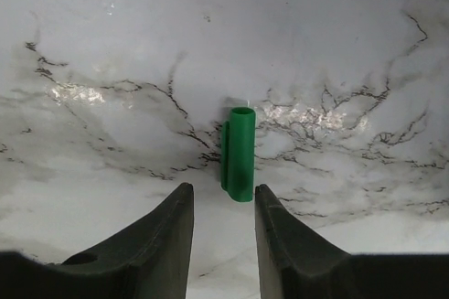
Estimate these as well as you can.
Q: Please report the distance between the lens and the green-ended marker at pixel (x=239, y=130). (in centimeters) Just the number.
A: 14.9
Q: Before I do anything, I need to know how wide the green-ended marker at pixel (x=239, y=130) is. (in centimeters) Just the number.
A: 1.4
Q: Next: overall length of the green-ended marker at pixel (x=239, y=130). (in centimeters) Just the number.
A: 4.2
